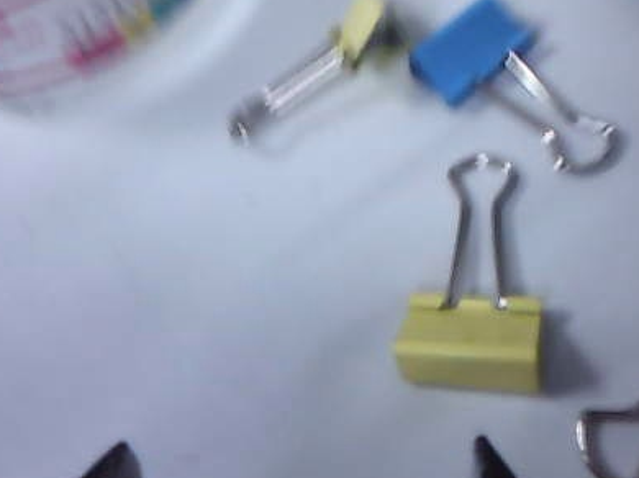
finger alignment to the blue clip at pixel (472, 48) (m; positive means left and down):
(-0.028, -0.015)
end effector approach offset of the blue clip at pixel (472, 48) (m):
0.096
